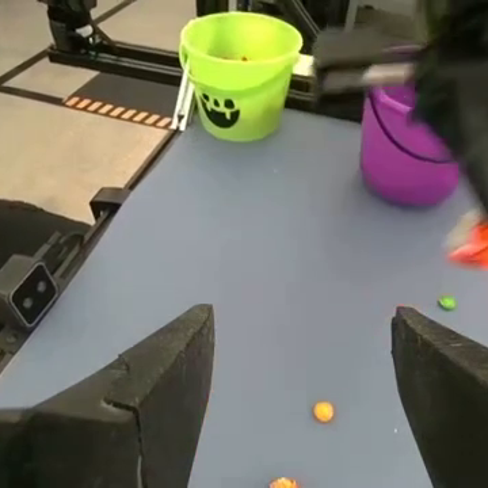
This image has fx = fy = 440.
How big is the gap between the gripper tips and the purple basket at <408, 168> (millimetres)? 383
